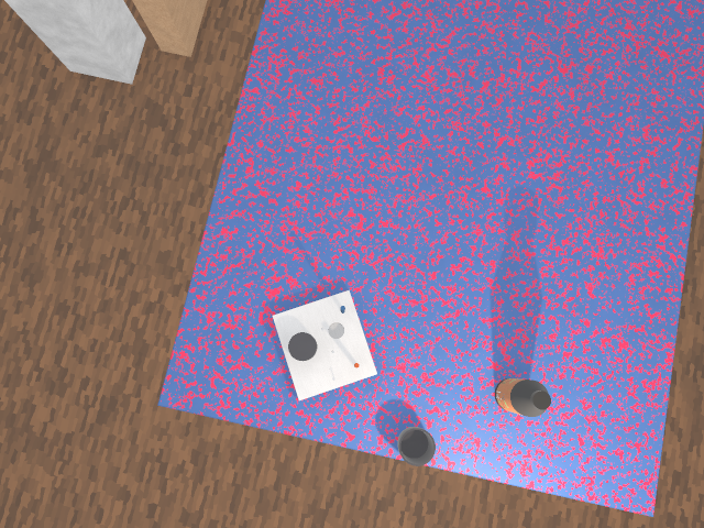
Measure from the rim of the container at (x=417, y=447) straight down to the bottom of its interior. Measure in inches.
2.1
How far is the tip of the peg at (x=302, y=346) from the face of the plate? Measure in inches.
1.0
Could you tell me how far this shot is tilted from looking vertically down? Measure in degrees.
10
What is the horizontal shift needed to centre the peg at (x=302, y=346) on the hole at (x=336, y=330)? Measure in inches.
2.8
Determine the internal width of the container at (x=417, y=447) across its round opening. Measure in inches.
2.3
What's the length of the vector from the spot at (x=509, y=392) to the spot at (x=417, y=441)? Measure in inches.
8.1
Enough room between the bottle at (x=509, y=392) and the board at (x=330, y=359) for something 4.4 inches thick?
yes
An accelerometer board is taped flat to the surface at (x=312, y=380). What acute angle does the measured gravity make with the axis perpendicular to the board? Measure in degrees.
0
